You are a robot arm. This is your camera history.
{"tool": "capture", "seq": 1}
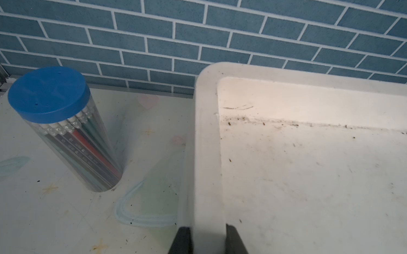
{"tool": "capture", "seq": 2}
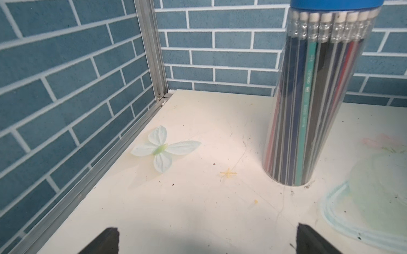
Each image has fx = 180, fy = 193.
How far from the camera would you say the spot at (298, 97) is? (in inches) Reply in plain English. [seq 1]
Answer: Its depth is about 5.7in.
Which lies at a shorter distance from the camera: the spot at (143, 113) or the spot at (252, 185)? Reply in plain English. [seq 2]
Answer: The spot at (252, 185) is nearer.
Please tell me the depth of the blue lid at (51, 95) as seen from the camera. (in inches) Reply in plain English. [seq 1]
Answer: Around 7.5in.
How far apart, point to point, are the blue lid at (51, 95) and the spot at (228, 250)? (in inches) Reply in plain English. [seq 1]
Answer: It comes to 8.5in.
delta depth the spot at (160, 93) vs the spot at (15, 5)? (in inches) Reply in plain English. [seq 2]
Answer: Approximately 11.7in.
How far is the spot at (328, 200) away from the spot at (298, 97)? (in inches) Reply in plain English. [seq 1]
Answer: That's roughly 2.8in.
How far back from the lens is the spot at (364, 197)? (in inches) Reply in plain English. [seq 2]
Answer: Close to 8.8in.
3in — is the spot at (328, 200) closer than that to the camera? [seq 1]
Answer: Nope
